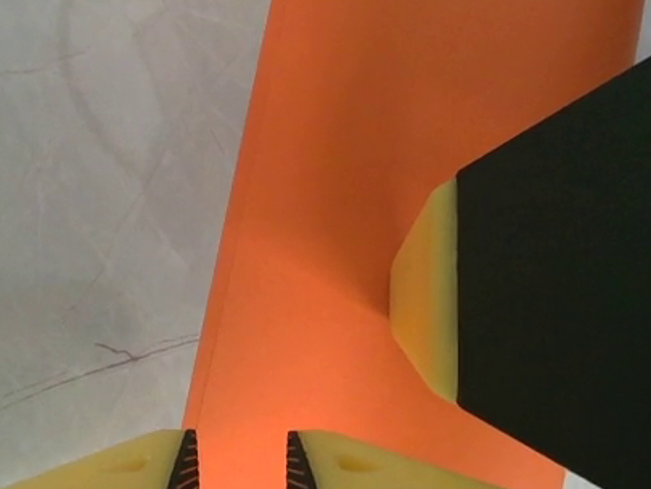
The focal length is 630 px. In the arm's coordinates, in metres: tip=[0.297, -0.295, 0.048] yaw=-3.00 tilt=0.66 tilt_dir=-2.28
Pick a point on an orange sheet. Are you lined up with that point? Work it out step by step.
Orange sheet: at (450, 4)
Going straight down, the gripper lands at: (162, 405)
Offset right in the picture ≈ 0.070 m
Offset up in the picture ≈ 0.083 m
Picture right, in the arm's axes = (cos(yaw), sin(yaw)) = (cos(-3.00), sin(-3.00)) = (-0.990, -0.141)
Picture up, in the arm's axes = (-sin(yaw), cos(yaw)) = (0.141, -0.990)
Move = offset right × picture right + offset up × picture up = 0.070 × (-0.990, -0.141) + 0.083 × (0.141, -0.990) = (-0.058, -0.092) m
New position = tip + move = (0.297, -0.295) + (-0.058, -0.092) = (0.239, -0.387) m
Distance to move = √((-0.058)² + (-0.092)²) = 0.109 m
Lined up (within 0.02 m)? 0.109 ≥ 0.02, so no
